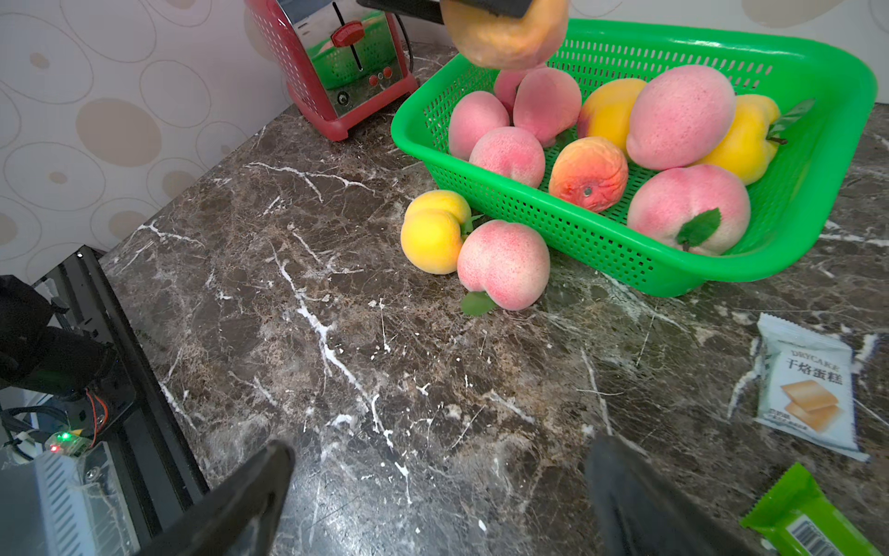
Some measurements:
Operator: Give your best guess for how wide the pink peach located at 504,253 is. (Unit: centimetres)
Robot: 7.8 cm
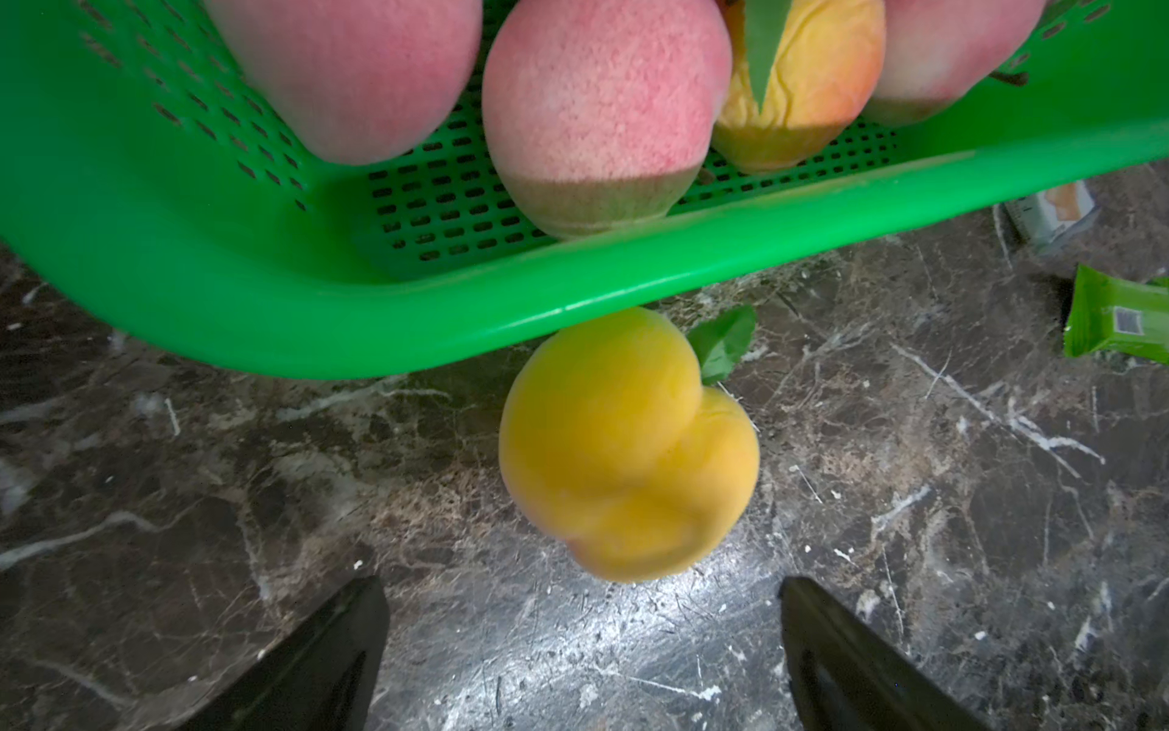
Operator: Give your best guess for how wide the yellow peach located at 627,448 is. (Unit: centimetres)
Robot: 6.0 cm
